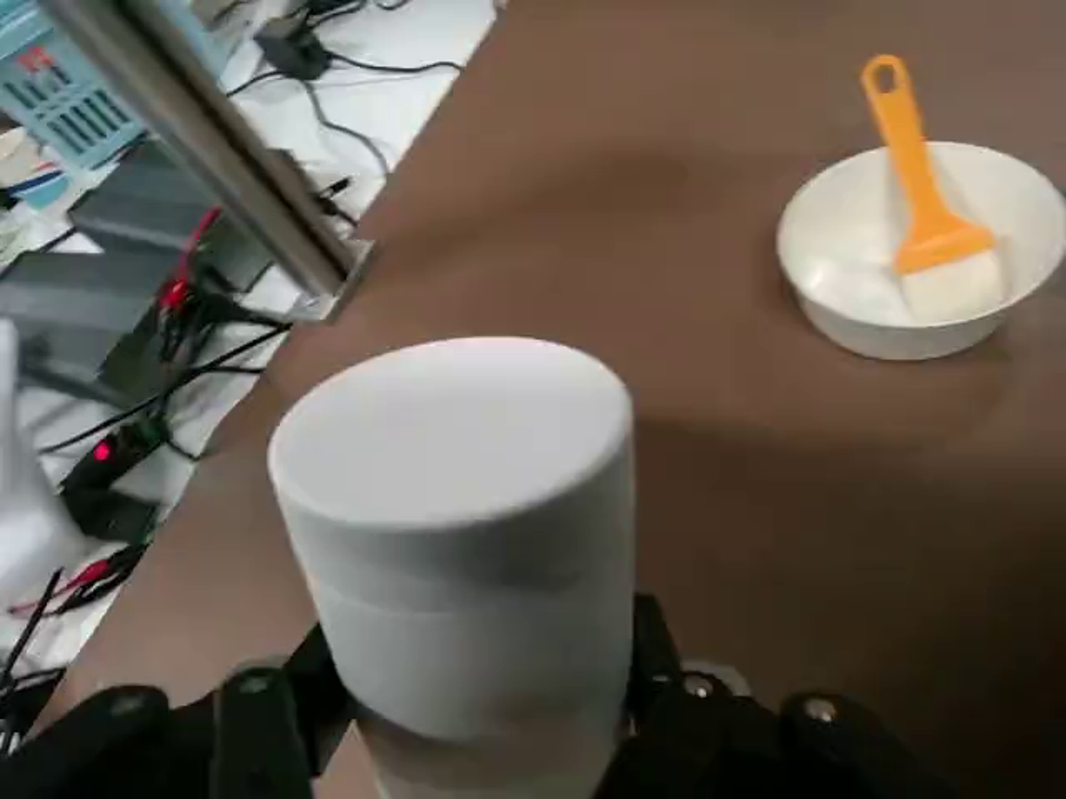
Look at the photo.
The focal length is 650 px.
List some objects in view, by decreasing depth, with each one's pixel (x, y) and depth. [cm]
- blue plastic basket: [47, 87]; 73.2 cm
- black power adapter: [288, 45]; 70.5 cm
- black power strip: [124, 448]; 48.1 cm
- white bowl: [840, 235]; 34.6 cm
- metal pole: [135, 45]; 33.7 cm
- orange brush: [948, 268]; 31.8 cm

